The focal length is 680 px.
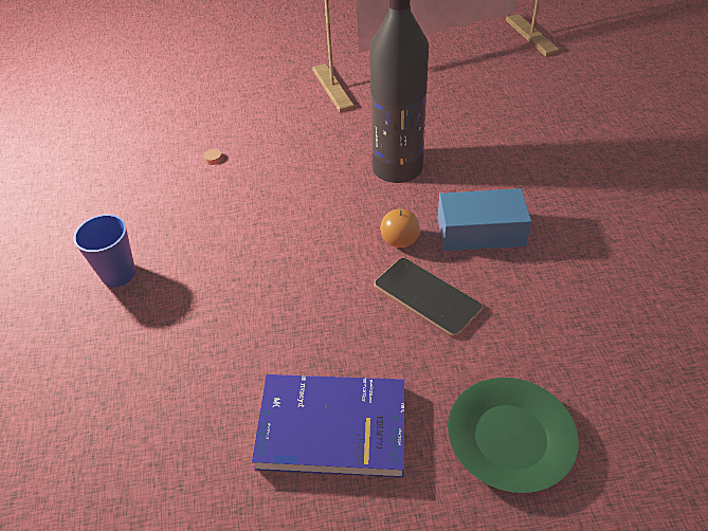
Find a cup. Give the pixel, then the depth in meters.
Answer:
(109, 259), 0.972 meters

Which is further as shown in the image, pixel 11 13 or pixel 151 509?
pixel 11 13

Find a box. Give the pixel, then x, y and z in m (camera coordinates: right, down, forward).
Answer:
(484, 219), at (0.192, -0.068, 1.016)

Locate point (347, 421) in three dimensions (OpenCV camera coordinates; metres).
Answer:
(-0.008, 0.192, 0.837)

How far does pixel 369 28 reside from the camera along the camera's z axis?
1.268 m

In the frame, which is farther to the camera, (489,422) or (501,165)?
(501,165)

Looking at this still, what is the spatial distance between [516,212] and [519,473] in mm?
394

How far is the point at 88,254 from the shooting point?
3.142 feet

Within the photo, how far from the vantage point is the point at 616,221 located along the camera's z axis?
1077mm

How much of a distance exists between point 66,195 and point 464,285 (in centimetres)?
70.6

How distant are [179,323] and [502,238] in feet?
1.625

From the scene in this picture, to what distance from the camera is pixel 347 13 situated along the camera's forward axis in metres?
1.551

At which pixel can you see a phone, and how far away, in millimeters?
(429, 297), 979 millimeters

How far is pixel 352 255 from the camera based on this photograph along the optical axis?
1.051m

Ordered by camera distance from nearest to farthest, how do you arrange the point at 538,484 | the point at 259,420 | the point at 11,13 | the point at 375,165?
the point at 538,484
the point at 259,420
the point at 375,165
the point at 11,13

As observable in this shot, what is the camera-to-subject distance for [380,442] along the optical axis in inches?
32.17

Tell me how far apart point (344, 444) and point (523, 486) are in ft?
0.688

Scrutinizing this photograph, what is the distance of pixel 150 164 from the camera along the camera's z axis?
1220 millimetres

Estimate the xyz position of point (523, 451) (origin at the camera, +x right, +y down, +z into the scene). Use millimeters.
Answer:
(202, 222, 823)

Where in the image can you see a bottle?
[398,94]

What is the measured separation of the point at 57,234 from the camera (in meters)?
1.109
